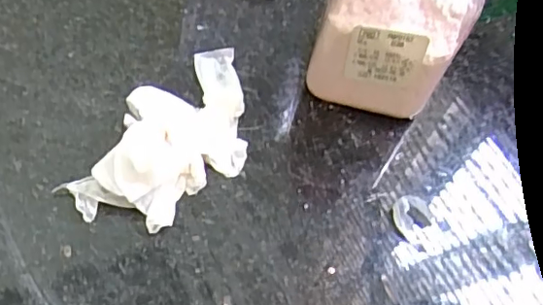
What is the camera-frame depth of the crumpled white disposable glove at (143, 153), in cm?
17.5
